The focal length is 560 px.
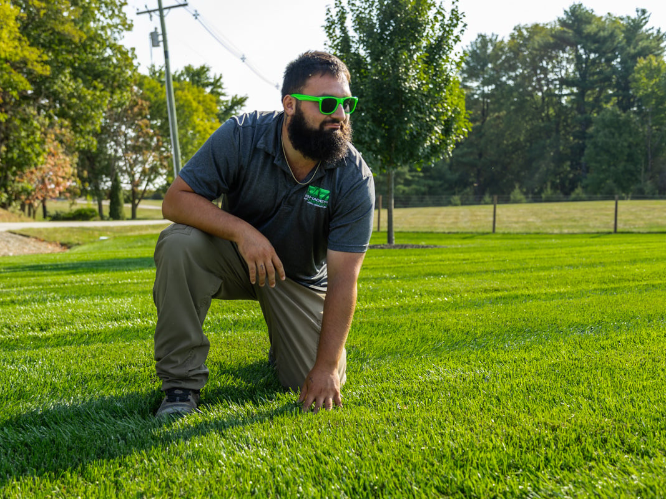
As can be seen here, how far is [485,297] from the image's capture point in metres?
4.80

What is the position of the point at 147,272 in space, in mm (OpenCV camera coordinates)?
(-2485, 305, 7451)

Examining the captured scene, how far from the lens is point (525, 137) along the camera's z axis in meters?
49.1

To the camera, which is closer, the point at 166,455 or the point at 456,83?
the point at 166,455

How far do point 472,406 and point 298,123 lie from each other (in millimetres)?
1325

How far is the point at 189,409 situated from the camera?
2178 mm

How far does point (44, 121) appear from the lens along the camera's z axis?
21.2 meters

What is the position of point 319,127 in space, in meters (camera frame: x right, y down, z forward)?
(-0.05, -0.51, 2.33)

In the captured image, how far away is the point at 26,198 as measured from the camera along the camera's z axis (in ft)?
89.3

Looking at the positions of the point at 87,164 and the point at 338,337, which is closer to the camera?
the point at 338,337

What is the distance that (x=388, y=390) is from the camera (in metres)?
2.35

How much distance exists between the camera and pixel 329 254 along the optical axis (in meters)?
2.33

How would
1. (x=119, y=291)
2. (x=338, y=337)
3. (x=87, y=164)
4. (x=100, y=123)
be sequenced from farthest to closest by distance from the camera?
(x=87, y=164), (x=100, y=123), (x=119, y=291), (x=338, y=337)

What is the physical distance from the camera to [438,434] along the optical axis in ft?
6.08

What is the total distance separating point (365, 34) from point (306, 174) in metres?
9.95

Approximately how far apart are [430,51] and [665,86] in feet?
125

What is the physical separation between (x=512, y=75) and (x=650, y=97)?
11.2m

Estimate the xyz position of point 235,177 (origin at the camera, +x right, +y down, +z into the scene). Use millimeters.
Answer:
(-438, -324, 2509)

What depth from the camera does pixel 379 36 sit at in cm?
1139

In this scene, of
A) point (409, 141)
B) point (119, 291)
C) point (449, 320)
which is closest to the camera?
point (449, 320)

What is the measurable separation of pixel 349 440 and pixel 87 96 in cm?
2177

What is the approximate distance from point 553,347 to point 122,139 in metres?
34.9

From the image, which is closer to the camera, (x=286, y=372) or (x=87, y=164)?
(x=286, y=372)
